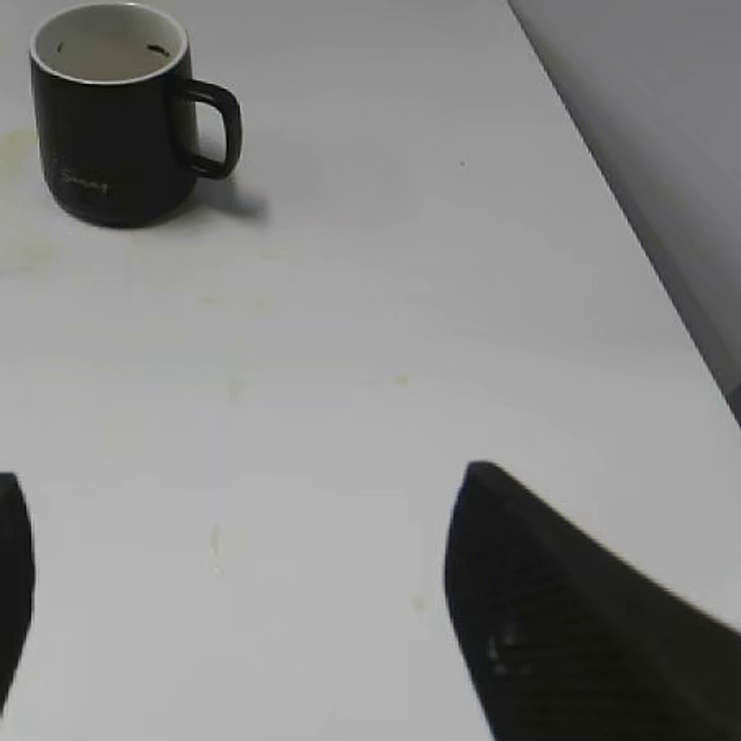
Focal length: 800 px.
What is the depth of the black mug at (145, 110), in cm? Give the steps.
Physical span: about 10.2 cm
Opposite edges: (38, 124), (235, 99)
Span in the image = sqrt((235 - 38)^2 + (124 - 99)^2) = 199 px
Distance from the camera = focal length * physical span / span in the image = 800 * 10.2 / 199 = 41.0 cm
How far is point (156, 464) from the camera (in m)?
0.357
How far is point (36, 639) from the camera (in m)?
0.308
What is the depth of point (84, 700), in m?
0.295
